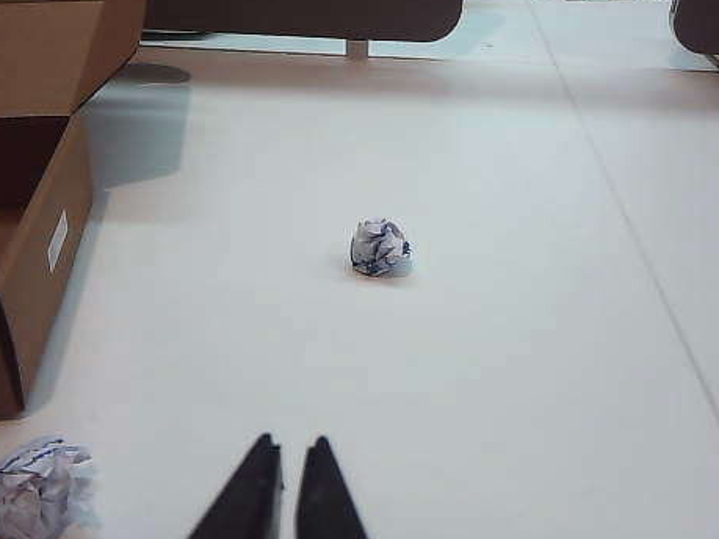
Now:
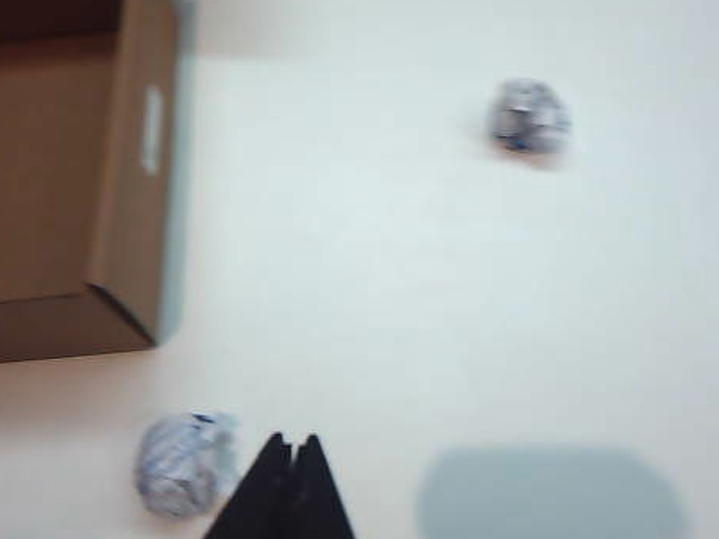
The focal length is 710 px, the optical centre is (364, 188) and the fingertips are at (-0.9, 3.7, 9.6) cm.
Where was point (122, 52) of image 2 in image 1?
[44, 178]
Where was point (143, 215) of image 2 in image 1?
[39, 290]
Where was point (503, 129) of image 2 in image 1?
[357, 255]
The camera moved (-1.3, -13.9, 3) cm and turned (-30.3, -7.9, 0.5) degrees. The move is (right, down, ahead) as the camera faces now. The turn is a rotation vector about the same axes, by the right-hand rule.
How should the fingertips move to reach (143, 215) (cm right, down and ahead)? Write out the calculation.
Same point in image 1: (39, 290)
Lens distortion: small
Without the rotation = (39, 290) rotated by (30.3, 7.9, -0.5) degrees = (135, -94)
Parallax in y = -94 − 215 = -309 px
Pixels from centre = -94 − 188 = -282 px
Depth = (focal length × move down − pixels from centre × move ahead) / parallax = (710 × (-13.9) − (-282) × 3) / (-309) = (-9869 − (-846)) / (-309) = -9023 / (-309) = 29.2 cm
Right of the camera = (x − centre x) × depth / focal length = (143 − 364) × 29.2 / 710 = -9.1 cm
Down from the camera = (y − centre y) × depth / focal length = (215 − 188) × 29.2 / 710 = 1.1 cm
Offset = (right, down, depth) − fingertips = (-9.1, 1.1, 29.2) − (-0.9, 3.7, 9.6) = (-8.2, -2.6, 19.6) cm
Would the fingertips close on that exact spot? no
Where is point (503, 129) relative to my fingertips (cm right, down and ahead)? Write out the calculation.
Same point in image 1: (357, 255)
Lens distortion: small
Without the rotation = (357, 255) rotated by (30.3, 7.9, -0.5) degrees = (461, -144)
Parallax in y = -144 − 129 = -273 px
Pixels from centre = -144 − 188 = -332 px
Depth = (focal length × move down − pixels from centre × move ahead) / parallax = (710 × (-13.9) − (-332) × 3) / (-273) = (-9869 − (-996)) / (-273) = -8873 / (-273) = 32.5 cm
Right of the camera = (x − centre x) × depth / focal length = (503 − 364) × 32.5 / 710 = 6.4 cm
Down from the camera = (y − centre y) × depth / focal length = (129 − 188) × 32.5 / 710 = -2.7 cm
Offset = (right, down, depth) − fingertips = (6.4, -2.7, 32.5) − (-0.9, 3.7, 9.6) = (7.3, -6.4, 22.9) cm
Would the fingertips close on that exact spot? no
